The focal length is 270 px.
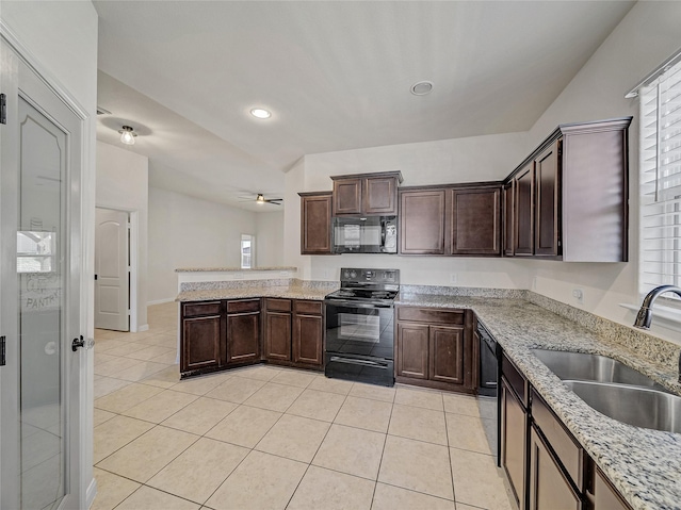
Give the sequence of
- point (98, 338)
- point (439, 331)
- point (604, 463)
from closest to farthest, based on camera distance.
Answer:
point (604, 463) → point (439, 331) → point (98, 338)

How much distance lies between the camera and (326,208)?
3.49 meters

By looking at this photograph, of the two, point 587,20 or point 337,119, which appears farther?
point 337,119

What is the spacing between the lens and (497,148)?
321 cm

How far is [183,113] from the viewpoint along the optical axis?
2735 millimetres

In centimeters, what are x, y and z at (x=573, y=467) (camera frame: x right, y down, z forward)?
(74, 68, 87)

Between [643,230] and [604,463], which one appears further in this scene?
[643,230]

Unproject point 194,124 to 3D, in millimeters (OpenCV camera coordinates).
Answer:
(-1720, -1544, 3237)

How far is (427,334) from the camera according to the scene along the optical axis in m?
2.78

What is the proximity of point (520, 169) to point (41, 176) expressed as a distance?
9.98ft

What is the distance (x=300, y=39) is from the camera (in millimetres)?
1802

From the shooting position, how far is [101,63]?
2.03 meters

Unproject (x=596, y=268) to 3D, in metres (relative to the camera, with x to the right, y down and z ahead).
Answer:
(1.72, 0.09, 1.84)

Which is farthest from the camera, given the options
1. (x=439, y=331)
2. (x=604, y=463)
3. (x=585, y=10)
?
(x=439, y=331)

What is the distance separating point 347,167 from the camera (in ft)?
12.4

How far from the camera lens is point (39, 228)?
1178mm

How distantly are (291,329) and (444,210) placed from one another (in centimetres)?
223

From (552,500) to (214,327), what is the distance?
299 centimetres

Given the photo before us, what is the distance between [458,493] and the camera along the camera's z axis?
1.60 meters

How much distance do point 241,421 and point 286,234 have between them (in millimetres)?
2520

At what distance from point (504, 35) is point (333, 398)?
311 centimetres

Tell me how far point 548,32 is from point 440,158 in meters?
1.72

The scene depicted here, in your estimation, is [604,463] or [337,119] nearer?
[604,463]
